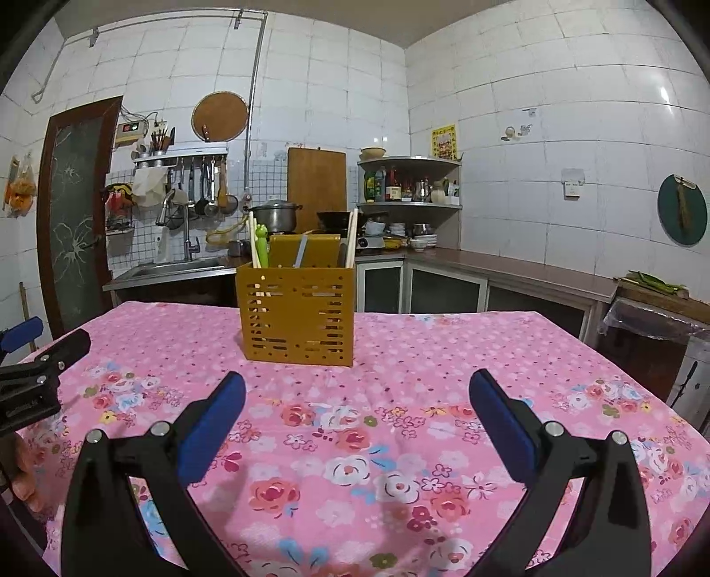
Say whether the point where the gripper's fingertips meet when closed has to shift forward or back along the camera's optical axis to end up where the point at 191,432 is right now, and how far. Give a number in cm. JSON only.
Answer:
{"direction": "back", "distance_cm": 6.7}

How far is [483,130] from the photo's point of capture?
4.879ft

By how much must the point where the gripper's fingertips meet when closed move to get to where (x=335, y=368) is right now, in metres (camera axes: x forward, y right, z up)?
(0.217, -0.028, -0.063)

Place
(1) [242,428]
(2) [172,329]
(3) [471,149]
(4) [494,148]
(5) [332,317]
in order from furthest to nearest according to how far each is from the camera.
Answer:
1. (3) [471,149]
2. (4) [494,148]
3. (2) [172,329]
4. (5) [332,317]
5. (1) [242,428]

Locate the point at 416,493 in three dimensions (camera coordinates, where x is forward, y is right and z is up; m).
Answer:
(0.159, 0.045, -0.150)

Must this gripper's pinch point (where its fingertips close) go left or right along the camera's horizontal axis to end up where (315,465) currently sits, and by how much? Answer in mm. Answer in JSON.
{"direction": "left", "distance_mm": 34}

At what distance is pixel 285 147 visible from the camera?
1587 mm

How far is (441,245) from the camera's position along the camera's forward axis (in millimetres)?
1990

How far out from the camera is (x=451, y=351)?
39.0 centimetres

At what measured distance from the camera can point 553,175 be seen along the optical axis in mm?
1156

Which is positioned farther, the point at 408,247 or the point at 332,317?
the point at 408,247

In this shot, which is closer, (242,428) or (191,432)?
(191,432)

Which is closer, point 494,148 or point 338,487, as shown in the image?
point 338,487

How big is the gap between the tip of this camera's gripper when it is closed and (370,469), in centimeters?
12.1

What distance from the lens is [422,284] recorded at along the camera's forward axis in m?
1.461

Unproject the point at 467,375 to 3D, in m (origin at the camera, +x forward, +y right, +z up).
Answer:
(0.321, 0.144, -0.108)

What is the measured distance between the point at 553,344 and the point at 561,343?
19 millimetres

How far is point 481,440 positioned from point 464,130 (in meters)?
2.022

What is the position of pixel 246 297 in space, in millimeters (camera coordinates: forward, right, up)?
(335, -143, -8)

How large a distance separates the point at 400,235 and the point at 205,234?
1.286 m

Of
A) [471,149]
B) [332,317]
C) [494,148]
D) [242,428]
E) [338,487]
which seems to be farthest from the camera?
[471,149]

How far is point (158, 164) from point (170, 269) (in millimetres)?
650

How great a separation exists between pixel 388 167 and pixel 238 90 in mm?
1196

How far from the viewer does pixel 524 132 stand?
123.1 centimetres

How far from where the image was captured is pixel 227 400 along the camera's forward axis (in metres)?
0.089

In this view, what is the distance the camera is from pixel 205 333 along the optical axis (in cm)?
41.9

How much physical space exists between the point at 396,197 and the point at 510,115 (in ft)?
3.318
